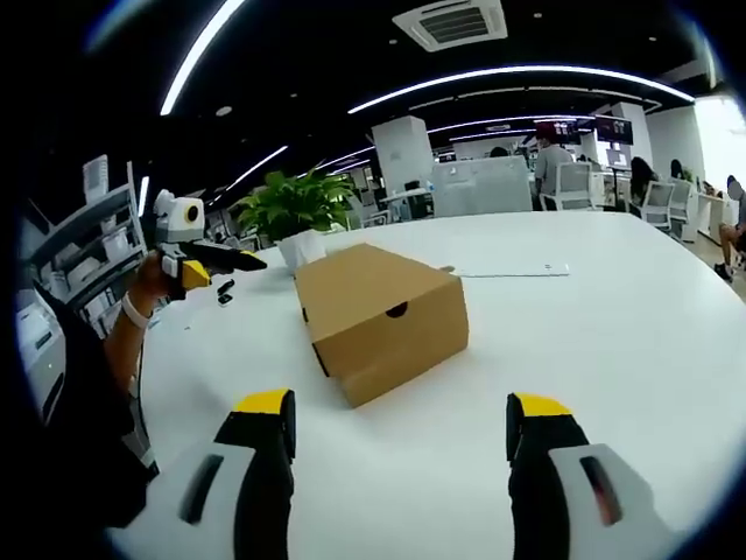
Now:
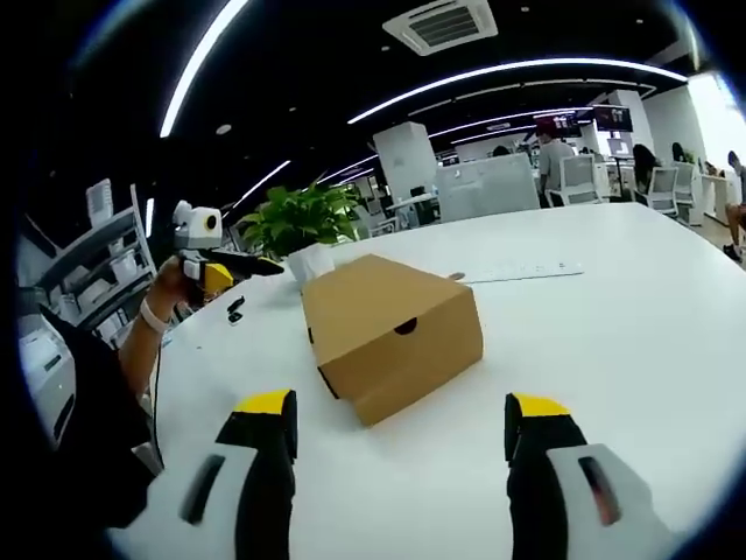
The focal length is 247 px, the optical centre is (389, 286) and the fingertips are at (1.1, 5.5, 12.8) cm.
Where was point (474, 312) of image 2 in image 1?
[463, 302]
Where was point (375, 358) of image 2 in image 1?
[367, 339]
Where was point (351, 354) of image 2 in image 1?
[344, 332]
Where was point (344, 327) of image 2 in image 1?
[338, 307]
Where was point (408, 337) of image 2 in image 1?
[399, 320]
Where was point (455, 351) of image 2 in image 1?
[442, 337]
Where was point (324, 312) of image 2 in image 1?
[317, 294]
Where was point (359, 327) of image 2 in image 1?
[352, 308]
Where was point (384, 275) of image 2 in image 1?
[376, 263]
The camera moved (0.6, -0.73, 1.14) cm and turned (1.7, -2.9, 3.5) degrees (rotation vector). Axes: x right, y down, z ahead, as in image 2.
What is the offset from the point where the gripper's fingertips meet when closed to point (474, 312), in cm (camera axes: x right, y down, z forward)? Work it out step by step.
Match in image 1: (463, 302)
Lens distortion: small
Without the rotation = (463, 302) rotated by (-1.7, 2.9, -3.5) degrees = (478, 305)
Shift in y = 305 − 312 = -7 px, too small to triangulate
Depth ≈ 23.4 cm
Right of the camera ≈ 8.4 cm
Down from the camera ≈ 2.5 cm
Offset = (right, down, depth) − fingertips = (8.4, 2.5, 23.4) − (1.1, 5.5, 12.8) = (7.3, -3.0, 10.6) cm
Would closing now pinch that exact spot? no
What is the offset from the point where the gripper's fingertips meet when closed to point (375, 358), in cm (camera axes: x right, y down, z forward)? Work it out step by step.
Match in image 1: (367, 339)
Lens distortion: too large to triangulate
Depth ≈ 20.2 cm
Right of the camera ≈ -1.2 cm
Down from the camera ≈ 6.1 cm
Offset = (right, down, depth) − fingertips = (-1.2, 6.1, 20.2) − (1.1, 5.5, 12.8) = (-2.3, 0.6, 7.4) cm
Would closing now pinch that exact spot? no
